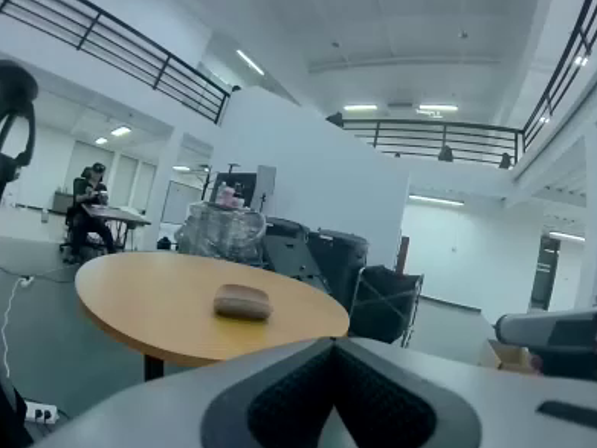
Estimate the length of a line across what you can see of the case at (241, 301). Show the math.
Physical span ≈ 15.3 cm
Edges: (214, 299), (271, 305)
Apparent span = √((271 − 214)² + (305 − 299)²) = 57 px
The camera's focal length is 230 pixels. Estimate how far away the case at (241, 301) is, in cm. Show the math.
Distance = focal length × physical span ÷ apparent span = 230 × 15.3 ÷ 57 = 61.7 cm
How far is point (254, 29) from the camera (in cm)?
442.7
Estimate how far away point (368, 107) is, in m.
6.92
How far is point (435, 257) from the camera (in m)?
4.77
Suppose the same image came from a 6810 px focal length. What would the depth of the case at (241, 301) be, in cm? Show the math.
Distance = focal length × physical span ÷ apparent span = 6810 × 15.3 ÷ 57 = 1827.9 cm
